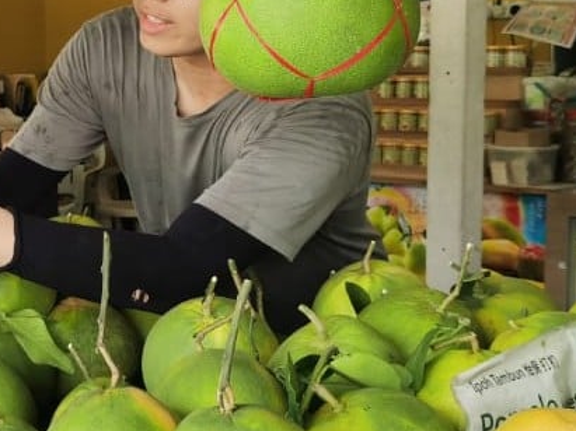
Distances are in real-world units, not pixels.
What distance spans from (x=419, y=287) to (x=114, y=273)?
390 mm

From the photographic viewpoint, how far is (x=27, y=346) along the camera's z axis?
1.35 m

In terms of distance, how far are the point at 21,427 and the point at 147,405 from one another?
19 centimetres

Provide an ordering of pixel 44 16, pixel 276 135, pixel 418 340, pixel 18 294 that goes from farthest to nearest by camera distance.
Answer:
pixel 44 16 > pixel 276 135 > pixel 18 294 > pixel 418 340

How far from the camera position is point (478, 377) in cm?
109

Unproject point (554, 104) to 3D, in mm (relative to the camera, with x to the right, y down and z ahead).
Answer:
(1077, -460, 5454)

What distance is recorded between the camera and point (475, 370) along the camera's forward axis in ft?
3.59

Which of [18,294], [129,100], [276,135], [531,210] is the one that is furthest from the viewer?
[531,210]

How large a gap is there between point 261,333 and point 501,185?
12.6 feet

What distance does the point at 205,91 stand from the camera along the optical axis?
220 centimetres

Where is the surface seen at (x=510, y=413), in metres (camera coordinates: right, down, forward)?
(0.18, 0.17, 1.10)

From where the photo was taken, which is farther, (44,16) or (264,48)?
(44,16)

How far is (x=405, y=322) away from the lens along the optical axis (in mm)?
1348

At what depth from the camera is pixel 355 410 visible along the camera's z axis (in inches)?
40.2

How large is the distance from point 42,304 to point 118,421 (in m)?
0.65

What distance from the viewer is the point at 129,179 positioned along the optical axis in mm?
2395

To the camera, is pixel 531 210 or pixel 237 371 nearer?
pixel 237 371

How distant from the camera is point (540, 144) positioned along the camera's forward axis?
5192 mm

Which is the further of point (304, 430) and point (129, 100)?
point (129, 100)

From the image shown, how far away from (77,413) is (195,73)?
126cm

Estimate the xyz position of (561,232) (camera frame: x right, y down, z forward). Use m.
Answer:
(0.79, 0.05, 3.92)

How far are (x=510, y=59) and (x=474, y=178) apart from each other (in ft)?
7.52

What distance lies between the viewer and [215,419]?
891mm
